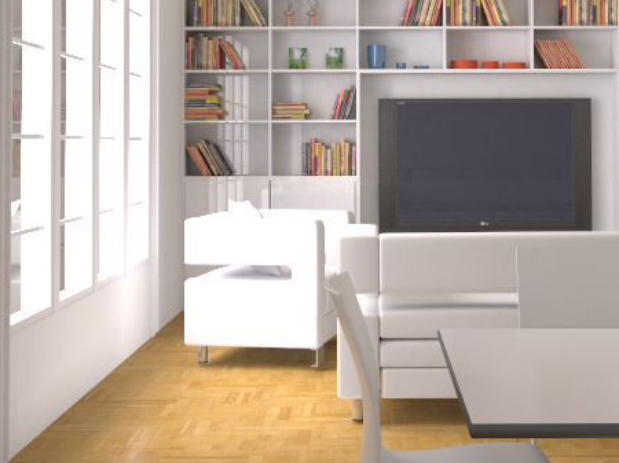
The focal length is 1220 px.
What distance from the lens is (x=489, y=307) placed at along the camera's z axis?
5535 millimetres

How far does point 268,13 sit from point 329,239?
2325 mm

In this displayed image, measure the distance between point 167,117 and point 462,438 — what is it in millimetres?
4106

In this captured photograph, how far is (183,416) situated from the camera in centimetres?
580

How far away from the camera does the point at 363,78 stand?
9.52 metres

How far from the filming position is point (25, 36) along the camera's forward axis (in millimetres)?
5305

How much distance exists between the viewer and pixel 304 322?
6861 millimetres

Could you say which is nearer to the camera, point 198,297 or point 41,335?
point 41,335

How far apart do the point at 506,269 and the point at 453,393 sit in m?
0.60

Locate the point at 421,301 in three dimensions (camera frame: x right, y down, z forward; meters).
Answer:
(0.53, 0.33, 5.75)

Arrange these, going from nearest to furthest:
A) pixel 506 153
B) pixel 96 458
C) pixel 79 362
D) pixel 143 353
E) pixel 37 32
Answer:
1. pixel 96 458
2. pixel 37 32
3. pixel 79 362
4. pixel 143 353
5. pixel 506 153

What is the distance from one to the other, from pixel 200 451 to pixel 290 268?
2448mm

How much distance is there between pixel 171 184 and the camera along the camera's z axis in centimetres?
886

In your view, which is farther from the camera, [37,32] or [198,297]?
[198,297]

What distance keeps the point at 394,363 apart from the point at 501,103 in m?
4.32

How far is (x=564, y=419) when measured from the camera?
2.40 meters

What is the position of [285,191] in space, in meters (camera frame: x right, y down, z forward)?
(-0.18, -0.31, 9.31)

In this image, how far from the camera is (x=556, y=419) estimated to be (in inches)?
94.6

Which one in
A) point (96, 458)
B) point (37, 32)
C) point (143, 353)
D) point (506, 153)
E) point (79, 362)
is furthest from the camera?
point (506, 153)

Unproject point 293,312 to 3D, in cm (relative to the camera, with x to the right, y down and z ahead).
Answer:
(-8, 45, 687)

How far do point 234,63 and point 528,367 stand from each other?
21.9 feet

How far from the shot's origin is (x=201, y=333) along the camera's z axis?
6998 mm

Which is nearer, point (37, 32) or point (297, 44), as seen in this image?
point (37, 32)
